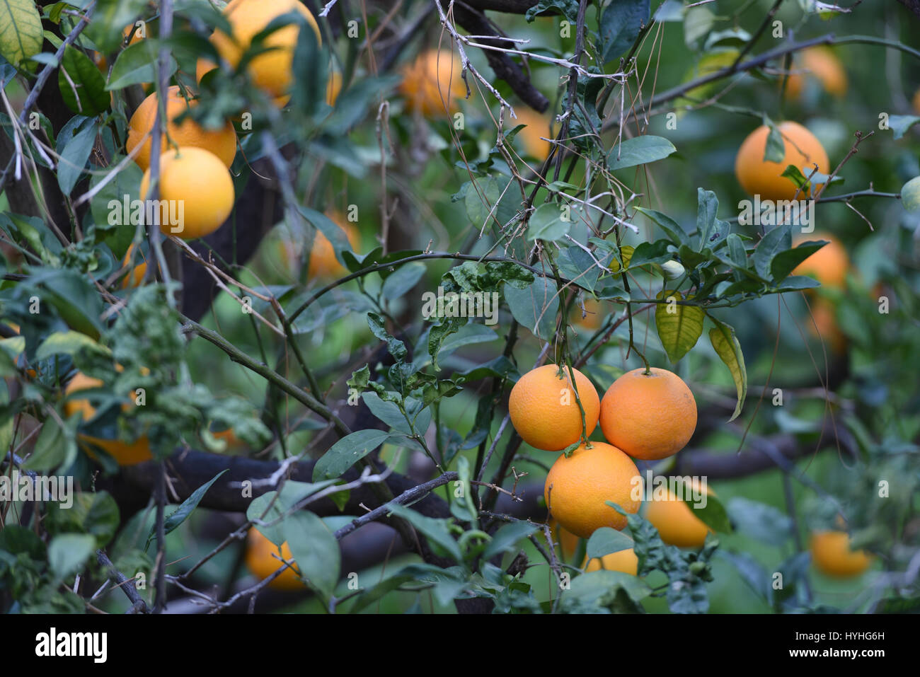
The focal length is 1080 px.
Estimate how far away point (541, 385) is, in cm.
76.8
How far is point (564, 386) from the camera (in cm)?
76.8
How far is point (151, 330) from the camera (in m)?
0.602
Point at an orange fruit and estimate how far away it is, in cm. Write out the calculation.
Position in the image: (177, 131)
Edge pixels: (129, 122), (236, 141)
Apparent size = sqrt((236 - 129)**2 + (141 - 122)**2) = 109 px
Physical size ~ 7.5 cm
Distance from the camera = focal length * physical size / apparent size = 1080 * 7.5 / 109 = 74.3 cm
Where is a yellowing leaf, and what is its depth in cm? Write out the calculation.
Position in the image: (730, 359)
Edge pixels: (710, 315), (741, 412)
Apparent size = sqrt((741 - 710)**2 + (412 - 315)**2) = 102 px
Physical size ~ 7.5 cm
Distance from the camera = focal length * physical size / apparent size = 1080 * 7.5 / 102 = 79.4 cm
